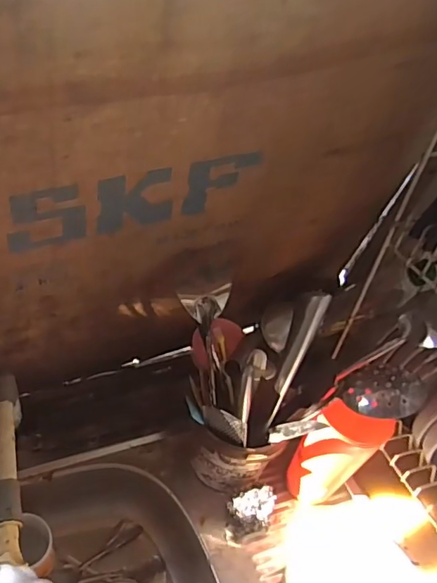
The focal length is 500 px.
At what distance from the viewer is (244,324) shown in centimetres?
85.2

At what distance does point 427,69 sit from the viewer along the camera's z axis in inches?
24.34

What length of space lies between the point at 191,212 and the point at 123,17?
0.233 meters

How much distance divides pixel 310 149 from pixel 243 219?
0.342 feet

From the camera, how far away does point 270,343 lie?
67.9 centimetres

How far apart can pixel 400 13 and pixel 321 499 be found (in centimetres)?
57.3

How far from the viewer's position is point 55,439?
2.256 ft

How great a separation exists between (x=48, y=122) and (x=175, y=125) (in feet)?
0.418

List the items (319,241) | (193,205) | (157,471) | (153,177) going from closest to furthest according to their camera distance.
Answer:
(153,177), (193,205), (157,471), (319,241)

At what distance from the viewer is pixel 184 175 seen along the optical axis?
579 mm

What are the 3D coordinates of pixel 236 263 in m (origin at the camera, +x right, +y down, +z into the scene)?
(0.017, -0.031, 0.733)

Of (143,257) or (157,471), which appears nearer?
(143,257)

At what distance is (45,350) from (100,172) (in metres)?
0.282

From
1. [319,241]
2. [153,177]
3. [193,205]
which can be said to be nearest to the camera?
[153,177]

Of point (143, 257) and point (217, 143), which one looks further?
point (143, 257)

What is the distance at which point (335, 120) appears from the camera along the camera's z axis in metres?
0.629

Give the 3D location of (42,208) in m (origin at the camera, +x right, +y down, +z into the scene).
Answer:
(-0.183, -0.082, 0.513)

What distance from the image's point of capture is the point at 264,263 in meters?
0.772

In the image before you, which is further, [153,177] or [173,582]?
[173,582]

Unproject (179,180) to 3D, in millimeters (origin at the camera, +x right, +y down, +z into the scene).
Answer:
(-49, -114, 581)

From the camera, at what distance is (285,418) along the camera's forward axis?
2.147 feet

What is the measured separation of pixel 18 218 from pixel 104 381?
363 millimetres

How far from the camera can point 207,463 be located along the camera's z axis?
673mm
